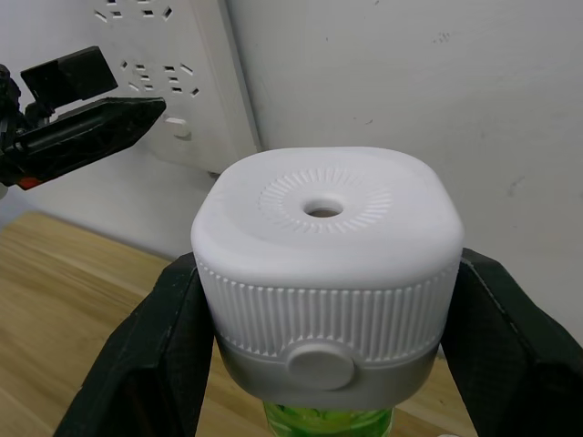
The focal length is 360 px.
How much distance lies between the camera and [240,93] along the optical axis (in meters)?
0.213

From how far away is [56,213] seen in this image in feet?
1.824

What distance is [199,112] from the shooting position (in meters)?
0.237

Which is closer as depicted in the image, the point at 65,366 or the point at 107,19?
the point at 107,19

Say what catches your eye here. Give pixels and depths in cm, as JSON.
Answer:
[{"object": "green liquid bottle", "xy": [327, 421], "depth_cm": 8.3}, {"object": "heater", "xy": [323, 264], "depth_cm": 6.1}]

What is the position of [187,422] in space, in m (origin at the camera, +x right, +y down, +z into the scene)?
(-0.019, 0.038, 0.066)

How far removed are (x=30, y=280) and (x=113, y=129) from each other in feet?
1.164

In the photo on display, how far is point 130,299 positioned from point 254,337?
366mm

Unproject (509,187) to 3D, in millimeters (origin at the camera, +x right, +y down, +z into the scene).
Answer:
(120, -18, 194)

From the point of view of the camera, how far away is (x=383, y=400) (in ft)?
0.243

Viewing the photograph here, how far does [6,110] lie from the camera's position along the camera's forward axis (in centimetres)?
18.5

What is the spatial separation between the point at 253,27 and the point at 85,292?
0.353 m

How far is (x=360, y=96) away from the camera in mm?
203

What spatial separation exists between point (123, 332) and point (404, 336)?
5.1 centimetres

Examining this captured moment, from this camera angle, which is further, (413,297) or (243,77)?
(243,77)

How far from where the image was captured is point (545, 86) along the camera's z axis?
0.515 feet

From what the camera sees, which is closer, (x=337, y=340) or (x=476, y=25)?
(x=337, y=340)

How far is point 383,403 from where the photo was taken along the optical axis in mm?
75
